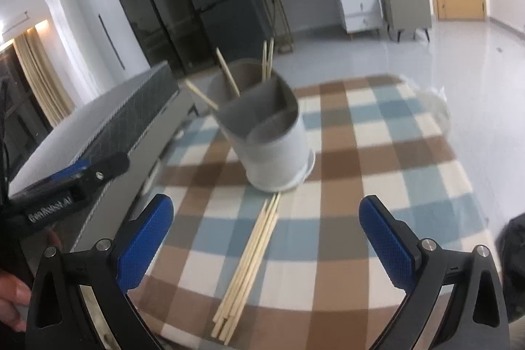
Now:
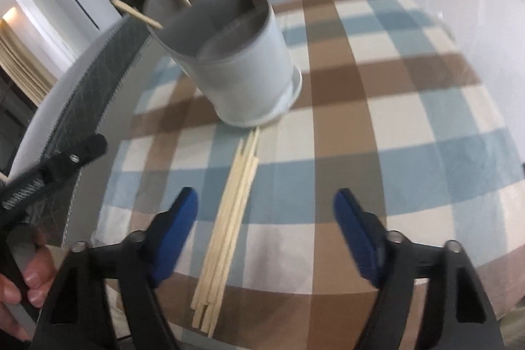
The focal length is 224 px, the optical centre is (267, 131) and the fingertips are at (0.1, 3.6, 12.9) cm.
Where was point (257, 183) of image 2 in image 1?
[276, 233]
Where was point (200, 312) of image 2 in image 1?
[220, 324]
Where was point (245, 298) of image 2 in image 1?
[259, 313]
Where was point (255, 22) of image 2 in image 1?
[287, 118]
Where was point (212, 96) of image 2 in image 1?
[249, 167]
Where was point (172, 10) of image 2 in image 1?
[225, 95]
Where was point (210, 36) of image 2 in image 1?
[254, 124]
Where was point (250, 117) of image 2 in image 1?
[274, 185]
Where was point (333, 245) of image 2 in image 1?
[330, 277]
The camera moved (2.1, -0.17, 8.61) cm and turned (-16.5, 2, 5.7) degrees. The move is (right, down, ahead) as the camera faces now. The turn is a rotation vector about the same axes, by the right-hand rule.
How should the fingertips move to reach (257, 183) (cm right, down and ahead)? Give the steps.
In image 1: (276, 233)
Lens distortion: too large to triangulate
Estimated depth ~ 21.8 cm
Right of the camera ~ -0.9 cm
Down from the camera ~ 5.2 cm
From the fingertips = (right, down, depth) - fingertips = (-0.9, 5.2, 21.8) - (0.1, 3.6, 12.9) = (-1.0, 1.6, 8.9) cm
Between the fingers? no
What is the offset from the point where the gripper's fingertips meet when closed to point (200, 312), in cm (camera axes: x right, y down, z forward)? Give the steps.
In image 1: (220, 324)
Lens distortion: too large to triangulate
Estimated depth ~ 15.4 cm
Right of the camera ~ -6.4 cm
Down from the camera ~ 17.2 cm
From the fingertips = (right, down, depth) - fingertips = (-6.4, 17.2, 15.4) - (0.1, 3.6, 12.9) = (-6.5, 13.6, 2.5) cm
Between the fingers? no
